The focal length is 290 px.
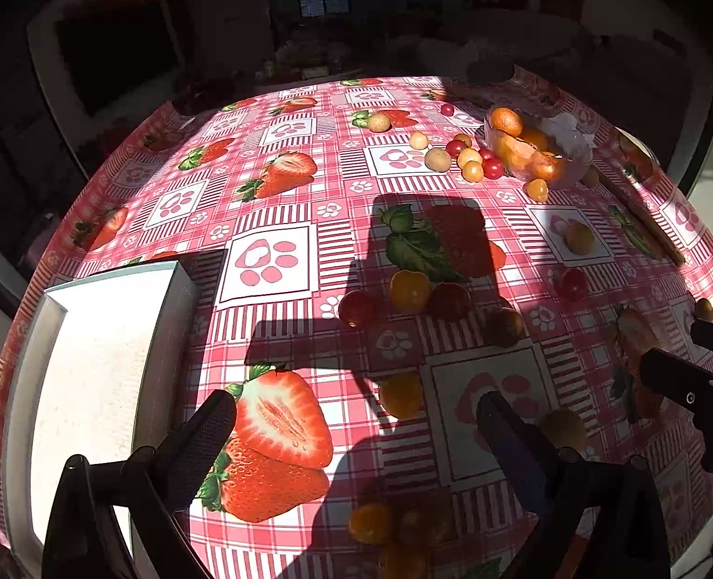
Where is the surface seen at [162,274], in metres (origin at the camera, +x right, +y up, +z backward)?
(-0.125, 0.012, -0.158)

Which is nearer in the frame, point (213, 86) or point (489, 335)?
point (489, 335)

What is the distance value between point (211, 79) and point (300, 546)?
386.8 cm

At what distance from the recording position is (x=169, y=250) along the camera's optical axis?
22.1 cm

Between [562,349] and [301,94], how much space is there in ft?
1.830

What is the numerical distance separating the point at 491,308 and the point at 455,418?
71 millimetres

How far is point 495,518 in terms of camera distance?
9.3 cm

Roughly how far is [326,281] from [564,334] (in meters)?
0.157

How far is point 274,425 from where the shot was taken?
0.132m

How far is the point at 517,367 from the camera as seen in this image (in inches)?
5.48

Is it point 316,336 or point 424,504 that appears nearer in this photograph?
point 424,504

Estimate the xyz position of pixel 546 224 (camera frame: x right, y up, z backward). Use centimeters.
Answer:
(16.2, 5.8, -20.4)

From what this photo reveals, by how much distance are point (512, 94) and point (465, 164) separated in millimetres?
413

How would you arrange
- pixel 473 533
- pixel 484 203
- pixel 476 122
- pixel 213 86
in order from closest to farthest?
1. pixel 473 533
2. pixel 484 203
3. pixel 476 122
4. pixel 213 86

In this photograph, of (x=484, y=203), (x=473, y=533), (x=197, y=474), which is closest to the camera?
(x=197, y=474)

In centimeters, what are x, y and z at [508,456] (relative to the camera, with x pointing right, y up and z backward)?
(4.8, -5.2, -7.1)

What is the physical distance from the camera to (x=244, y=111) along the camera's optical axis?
0.436 meters

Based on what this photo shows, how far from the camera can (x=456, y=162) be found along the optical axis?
0.850 feet

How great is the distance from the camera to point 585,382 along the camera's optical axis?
12.6cm

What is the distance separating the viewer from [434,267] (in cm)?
18.3

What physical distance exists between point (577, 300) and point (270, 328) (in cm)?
19.9

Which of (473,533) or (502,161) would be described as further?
(502,161)

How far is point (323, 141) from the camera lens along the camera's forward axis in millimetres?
309
